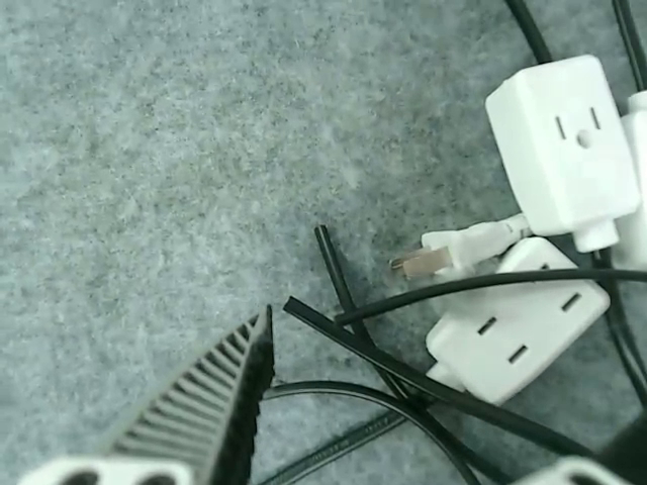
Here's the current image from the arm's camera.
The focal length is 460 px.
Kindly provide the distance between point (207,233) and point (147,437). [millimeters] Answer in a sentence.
I'd say 90 millimetres.
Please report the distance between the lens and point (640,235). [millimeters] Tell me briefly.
Estimated at 136 millimetres.
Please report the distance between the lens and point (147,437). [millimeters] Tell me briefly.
78 millimetres or so.
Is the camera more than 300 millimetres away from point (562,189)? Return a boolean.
false
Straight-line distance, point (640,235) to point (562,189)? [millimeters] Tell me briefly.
31 millimetres
